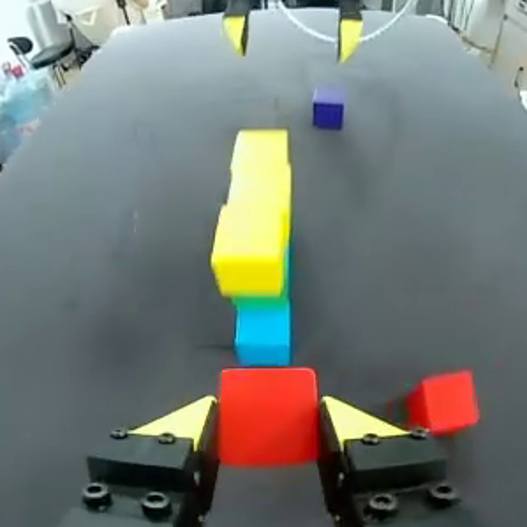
- If an editor dragged the two together until they overlapped, respecting occlusion by depth, which of the yellow cube @ (247,252) or the red cube @ (268,404) would get covered? Return JSON.
- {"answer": "the yellow cube"}
- Pulled directly away from the camera, would the end blue cube @ (263,323) lead the way ahead of the purple cube @ (326,99)? Return JSON.
- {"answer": "no"}
